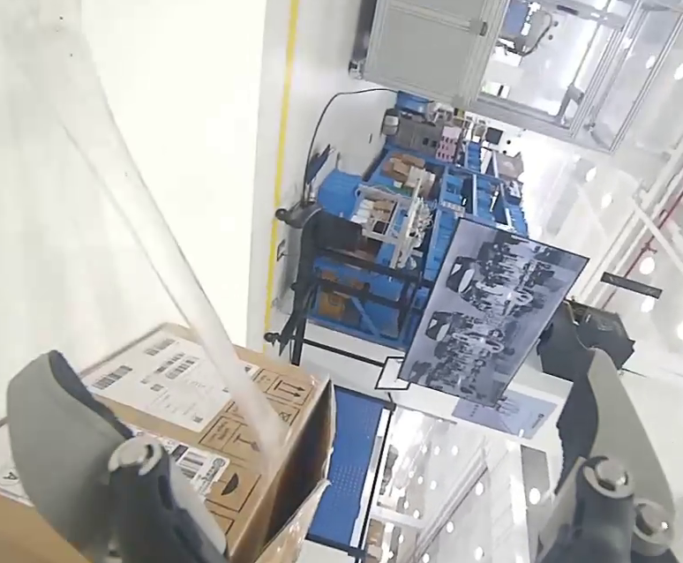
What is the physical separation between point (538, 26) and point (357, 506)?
12.453 feet

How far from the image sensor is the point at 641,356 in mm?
3990

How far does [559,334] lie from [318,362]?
231.8cm

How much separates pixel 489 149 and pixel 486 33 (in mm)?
4880

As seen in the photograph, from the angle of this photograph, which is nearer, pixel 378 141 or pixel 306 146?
pixel 306 146

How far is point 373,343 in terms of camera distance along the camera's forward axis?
3.943 meters

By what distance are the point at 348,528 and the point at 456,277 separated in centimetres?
210.8

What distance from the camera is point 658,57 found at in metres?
2.751

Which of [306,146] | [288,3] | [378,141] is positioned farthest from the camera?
[378,141]

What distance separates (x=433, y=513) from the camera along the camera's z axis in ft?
22.328

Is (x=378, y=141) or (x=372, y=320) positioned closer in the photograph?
(x=372, y=320)

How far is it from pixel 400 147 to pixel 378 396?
151.21 inches

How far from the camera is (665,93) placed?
9734 millimetres

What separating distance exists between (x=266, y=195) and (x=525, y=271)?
63.65 inches

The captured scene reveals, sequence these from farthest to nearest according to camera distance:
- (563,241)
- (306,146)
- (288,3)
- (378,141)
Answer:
(563,241) → (378,141) → (306,146) → (288,3)

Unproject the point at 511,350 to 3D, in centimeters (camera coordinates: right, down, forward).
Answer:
(124.2, 49.9, 297.0)

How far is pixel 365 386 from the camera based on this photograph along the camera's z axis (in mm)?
4192

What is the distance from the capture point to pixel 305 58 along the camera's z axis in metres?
2.364

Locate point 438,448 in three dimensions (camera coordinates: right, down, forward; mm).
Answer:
(1720, 2983, 7174)

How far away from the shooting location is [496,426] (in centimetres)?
394.6

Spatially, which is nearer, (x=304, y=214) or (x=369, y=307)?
(x=304, y=214)

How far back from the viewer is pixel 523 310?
2756mm

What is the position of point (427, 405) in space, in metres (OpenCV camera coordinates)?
(0.841, 1.211, 4.002)
